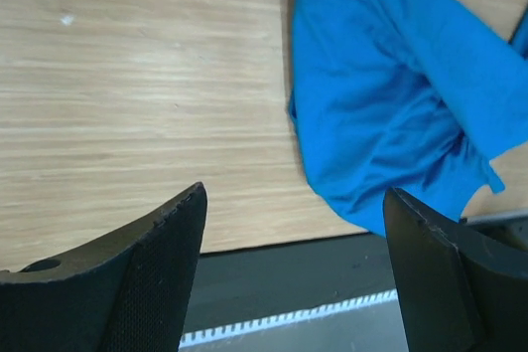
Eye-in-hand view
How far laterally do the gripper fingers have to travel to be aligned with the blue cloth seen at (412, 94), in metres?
Probably 0.103 m right.
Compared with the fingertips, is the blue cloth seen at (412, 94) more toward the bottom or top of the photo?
The blue cloth seen at (412, 94) is nearer the top of the photo than the fingertips.
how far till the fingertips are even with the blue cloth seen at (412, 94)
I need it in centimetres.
Around 18.6 cm forward.
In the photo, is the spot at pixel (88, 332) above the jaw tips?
No.
